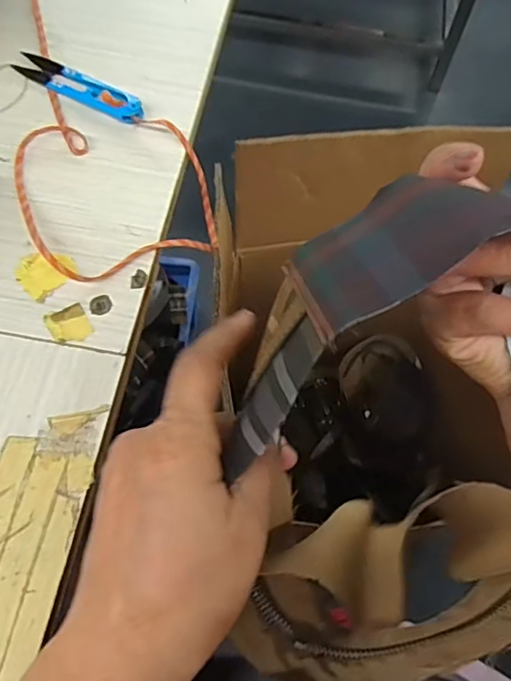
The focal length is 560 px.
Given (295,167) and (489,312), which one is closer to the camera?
(489,312)

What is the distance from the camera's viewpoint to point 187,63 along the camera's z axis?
40.2cm

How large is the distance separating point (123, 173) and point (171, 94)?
76 millimetres

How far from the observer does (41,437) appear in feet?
0.941

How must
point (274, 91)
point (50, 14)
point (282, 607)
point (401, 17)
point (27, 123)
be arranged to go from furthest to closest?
point (401, 17) → point (274, 91) → point (50, 14) → point (27, 123) → point (282, 607)

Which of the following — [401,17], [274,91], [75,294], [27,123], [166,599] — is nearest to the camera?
[166,599]

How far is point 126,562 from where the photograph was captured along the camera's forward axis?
0.201m

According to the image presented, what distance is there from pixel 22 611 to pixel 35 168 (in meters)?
0.251

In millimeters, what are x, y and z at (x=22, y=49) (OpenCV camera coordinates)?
(-162, -203, 393)

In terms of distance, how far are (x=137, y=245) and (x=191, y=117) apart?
0.106 metres

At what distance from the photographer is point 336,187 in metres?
0.700

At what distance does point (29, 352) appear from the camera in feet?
0.996

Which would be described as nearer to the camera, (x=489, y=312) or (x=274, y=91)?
(x=489, y=312)

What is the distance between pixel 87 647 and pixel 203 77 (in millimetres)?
353

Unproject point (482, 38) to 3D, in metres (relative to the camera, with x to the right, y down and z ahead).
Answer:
(0.679, -0.904, 1.677)

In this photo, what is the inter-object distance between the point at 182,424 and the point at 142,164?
208mm

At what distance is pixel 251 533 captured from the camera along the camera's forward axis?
0.708 feet

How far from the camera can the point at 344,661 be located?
10.06 inches

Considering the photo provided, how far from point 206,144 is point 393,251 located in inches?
55.02

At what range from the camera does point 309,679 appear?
23.8 cm

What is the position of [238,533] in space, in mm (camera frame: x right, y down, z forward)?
(-6, 72, 212)

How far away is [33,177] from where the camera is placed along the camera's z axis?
35.0cm

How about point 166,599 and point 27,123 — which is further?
point 27,123
